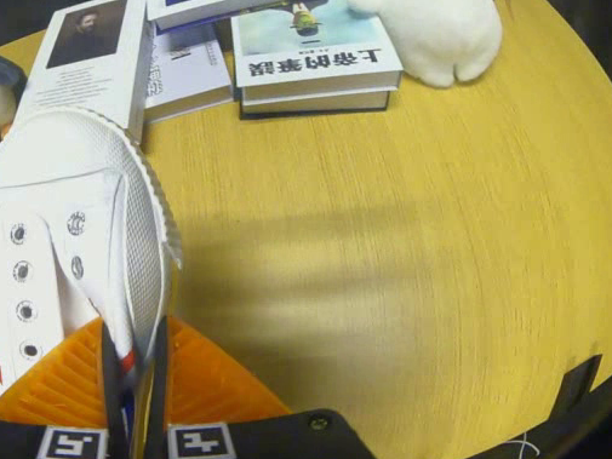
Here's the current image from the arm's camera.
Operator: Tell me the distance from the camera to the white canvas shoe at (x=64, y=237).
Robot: 4.8 inches
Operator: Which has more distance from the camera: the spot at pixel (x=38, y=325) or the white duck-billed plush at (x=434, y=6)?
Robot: the white duck-billed plush at (x=434, y=6)
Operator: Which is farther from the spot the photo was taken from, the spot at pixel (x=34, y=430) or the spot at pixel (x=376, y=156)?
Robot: the spot at pixel (x=376, y=156)
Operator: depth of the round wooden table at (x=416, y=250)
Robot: 15.0 inches
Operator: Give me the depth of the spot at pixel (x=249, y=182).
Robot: 16.1 inches
